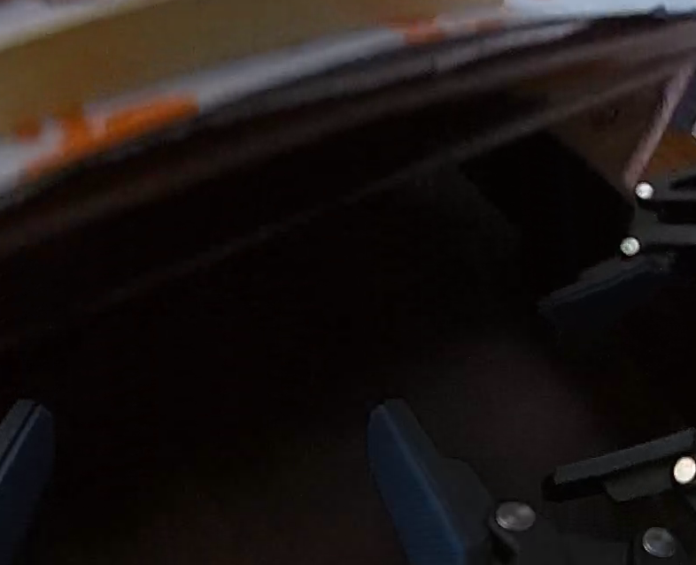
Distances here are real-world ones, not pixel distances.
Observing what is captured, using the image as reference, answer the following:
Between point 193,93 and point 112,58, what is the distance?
24 mm

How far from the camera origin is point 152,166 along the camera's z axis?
12.6cm

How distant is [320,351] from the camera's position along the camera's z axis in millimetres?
277

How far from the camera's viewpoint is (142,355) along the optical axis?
25.5cm

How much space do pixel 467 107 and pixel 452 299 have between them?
0.476 ft

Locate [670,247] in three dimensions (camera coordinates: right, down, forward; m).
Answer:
(0.137, -0.013, 0.196)

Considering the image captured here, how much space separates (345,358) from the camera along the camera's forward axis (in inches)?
10.90

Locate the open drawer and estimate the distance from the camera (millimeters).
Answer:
[189, 338], 266 millimeters

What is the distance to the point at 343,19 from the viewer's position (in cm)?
16.5

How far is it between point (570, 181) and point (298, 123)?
220 millimetres

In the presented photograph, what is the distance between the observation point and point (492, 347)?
29.8 centimetres

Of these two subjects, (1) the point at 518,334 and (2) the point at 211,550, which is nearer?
(2) the point at 211,550

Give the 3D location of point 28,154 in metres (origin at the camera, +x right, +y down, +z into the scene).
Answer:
(-0.077, -0.032, 0.113)

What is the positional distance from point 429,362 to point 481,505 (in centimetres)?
20.3

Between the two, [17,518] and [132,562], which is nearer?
[17,518]

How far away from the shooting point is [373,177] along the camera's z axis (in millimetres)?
187

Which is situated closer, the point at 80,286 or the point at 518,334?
the point at 80,286

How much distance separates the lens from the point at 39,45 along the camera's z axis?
107 millimetres
